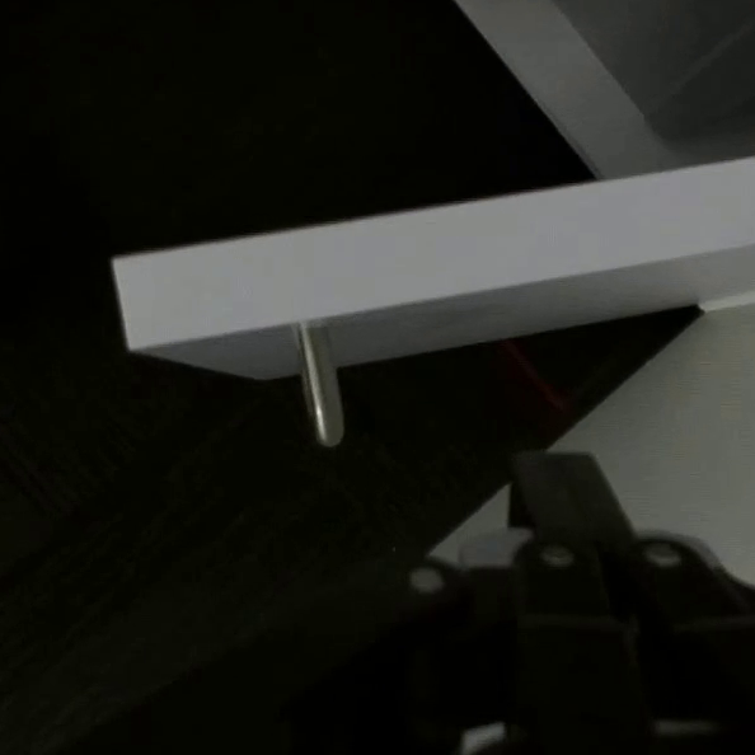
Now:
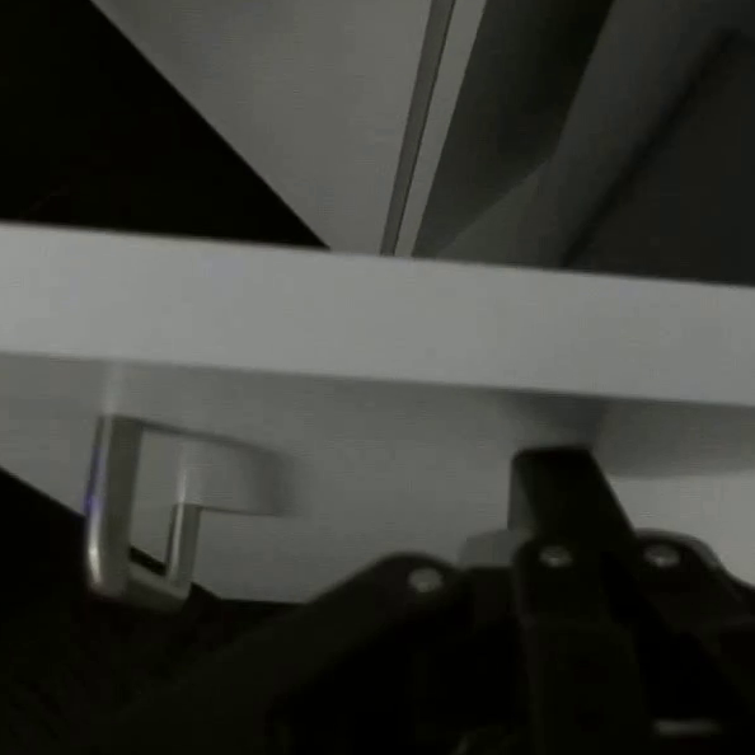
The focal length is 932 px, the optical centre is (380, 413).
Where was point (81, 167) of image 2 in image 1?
out of view
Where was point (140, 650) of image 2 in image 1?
hidden
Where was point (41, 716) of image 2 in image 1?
[85, 368]
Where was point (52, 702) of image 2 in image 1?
[95, 357]
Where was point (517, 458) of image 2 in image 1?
moved
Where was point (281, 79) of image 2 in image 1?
out of view
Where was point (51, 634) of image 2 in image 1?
[92, 298]
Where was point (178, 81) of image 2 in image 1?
out of view
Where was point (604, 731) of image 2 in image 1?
on the gripper
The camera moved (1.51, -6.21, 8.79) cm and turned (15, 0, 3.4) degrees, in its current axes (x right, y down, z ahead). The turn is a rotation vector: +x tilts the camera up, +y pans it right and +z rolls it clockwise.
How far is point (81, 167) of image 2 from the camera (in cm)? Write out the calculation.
Same point in image 1: out of view, so can't triangulate
Estimated depth ~ 110.1 cm
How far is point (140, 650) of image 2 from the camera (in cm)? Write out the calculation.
Same point in image 1: hidden, so can't triangulate
Estimated depth ~ 97.8 cm
